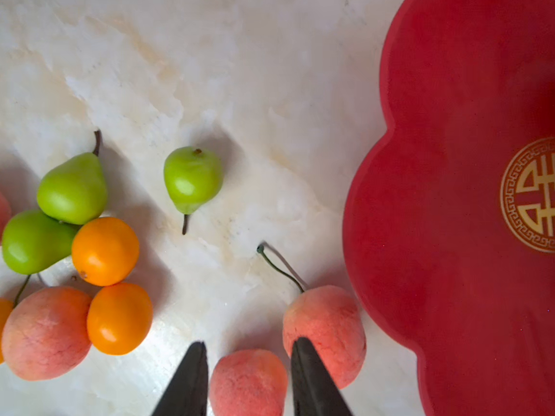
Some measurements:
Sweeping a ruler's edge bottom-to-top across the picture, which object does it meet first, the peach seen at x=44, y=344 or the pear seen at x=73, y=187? the peach
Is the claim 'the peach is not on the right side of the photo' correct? yes
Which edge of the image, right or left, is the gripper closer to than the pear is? right
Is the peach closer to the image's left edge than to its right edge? yes
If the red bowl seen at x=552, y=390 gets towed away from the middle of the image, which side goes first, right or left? right
